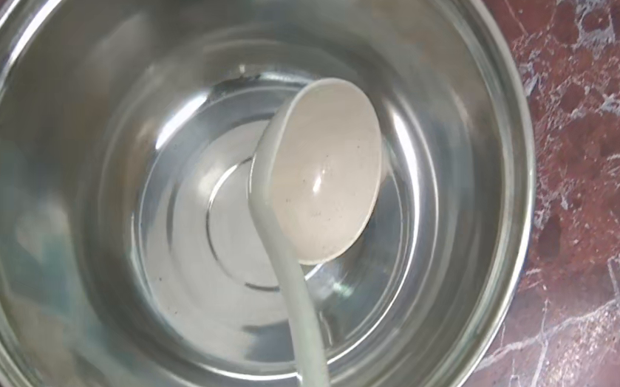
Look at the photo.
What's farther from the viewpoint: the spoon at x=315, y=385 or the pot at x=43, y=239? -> pot
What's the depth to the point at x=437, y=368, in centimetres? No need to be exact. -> 21
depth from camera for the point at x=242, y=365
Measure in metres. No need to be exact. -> 0.31
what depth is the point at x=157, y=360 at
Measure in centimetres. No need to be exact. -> 27
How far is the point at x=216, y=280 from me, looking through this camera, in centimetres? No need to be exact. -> 33
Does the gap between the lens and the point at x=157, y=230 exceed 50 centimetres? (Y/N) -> N
